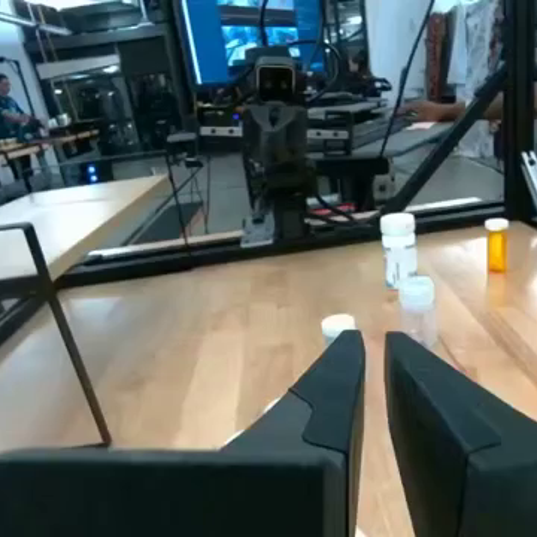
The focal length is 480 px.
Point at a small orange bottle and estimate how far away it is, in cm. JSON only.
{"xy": [495, 225], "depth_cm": 57.0}
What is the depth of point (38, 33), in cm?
404.2
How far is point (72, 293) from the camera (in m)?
0.707
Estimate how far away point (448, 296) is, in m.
0.544
